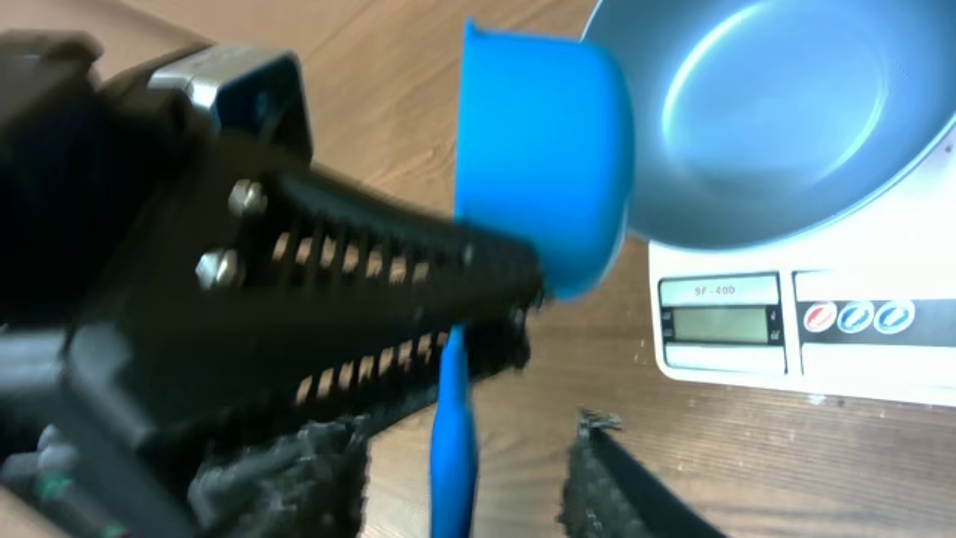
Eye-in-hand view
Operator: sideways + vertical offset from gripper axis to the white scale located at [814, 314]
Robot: 173 millimeters right, 53 millimeters down
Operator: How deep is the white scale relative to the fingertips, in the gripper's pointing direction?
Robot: 143 millimeters
